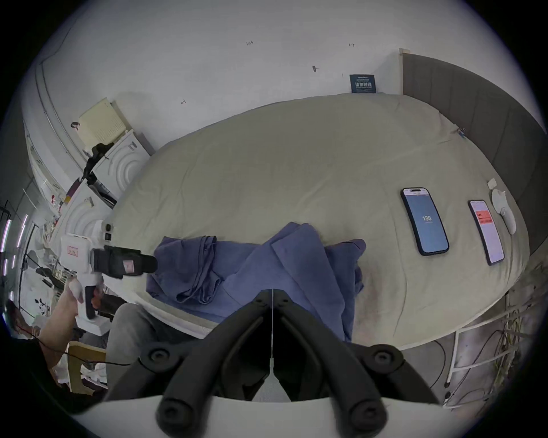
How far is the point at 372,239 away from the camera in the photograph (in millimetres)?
245

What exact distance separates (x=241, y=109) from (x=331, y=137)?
877 millimetres

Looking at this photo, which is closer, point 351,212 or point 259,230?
point 351,212

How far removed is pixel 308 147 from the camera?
0.444m

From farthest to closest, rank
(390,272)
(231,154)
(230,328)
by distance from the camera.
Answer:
(231,154) → (390,272) → (230,328)

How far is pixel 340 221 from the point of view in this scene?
283 millimetres

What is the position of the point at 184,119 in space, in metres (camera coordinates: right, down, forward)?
(-0.744, -0.834, 1.052)

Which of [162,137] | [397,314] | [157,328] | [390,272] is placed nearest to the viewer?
[397,314]

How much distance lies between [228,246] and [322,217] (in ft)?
0.629

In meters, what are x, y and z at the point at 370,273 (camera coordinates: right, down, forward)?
(0.151, 0.085, 0.217)

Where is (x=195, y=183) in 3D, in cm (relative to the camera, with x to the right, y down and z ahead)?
(-27.0, -12.2, 50.9)

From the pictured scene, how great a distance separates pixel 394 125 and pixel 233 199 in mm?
597

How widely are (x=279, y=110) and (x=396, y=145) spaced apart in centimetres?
65.2

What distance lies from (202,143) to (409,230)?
94.5 cm

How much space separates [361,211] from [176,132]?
1555mm

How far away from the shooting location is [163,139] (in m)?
1.200

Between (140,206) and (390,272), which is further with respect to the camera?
(140,206)

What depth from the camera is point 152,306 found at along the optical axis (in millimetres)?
316

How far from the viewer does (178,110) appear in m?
0.982

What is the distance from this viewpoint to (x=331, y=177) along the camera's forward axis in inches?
13.72

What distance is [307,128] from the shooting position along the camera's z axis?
1.721 ft

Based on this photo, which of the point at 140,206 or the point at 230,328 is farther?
the point at 140,206

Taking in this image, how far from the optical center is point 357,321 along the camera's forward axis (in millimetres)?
184
